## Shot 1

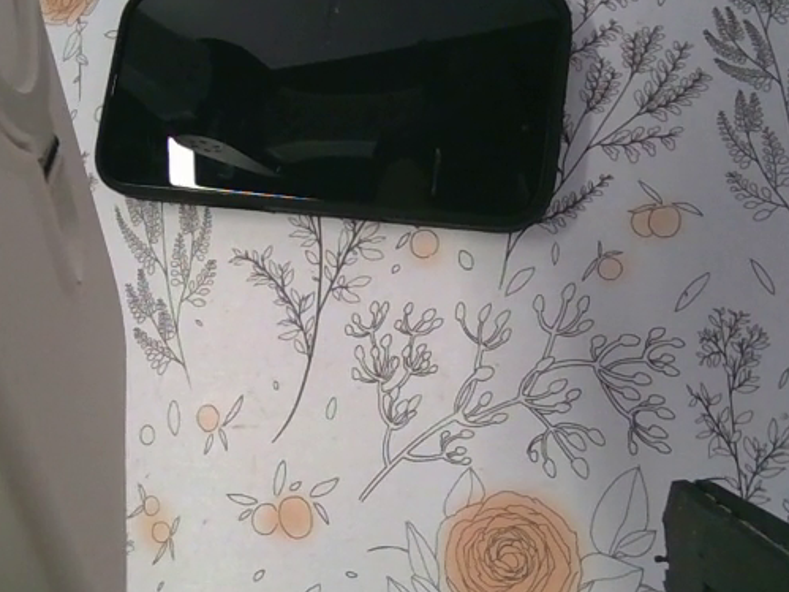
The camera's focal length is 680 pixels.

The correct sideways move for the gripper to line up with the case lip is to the right.
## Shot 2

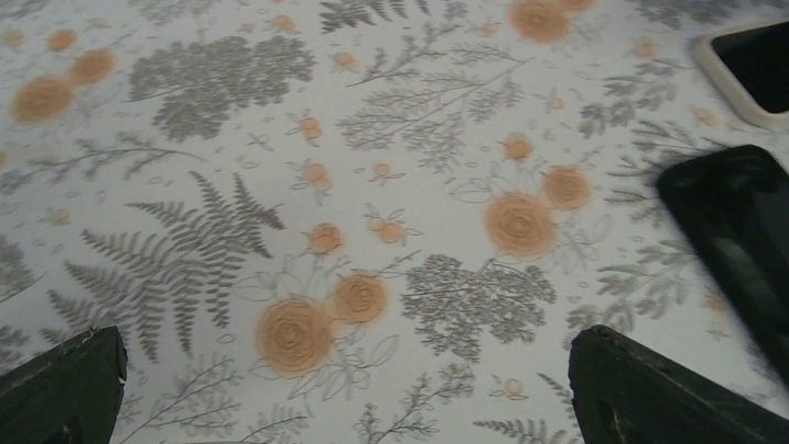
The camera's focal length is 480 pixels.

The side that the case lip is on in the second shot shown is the right.
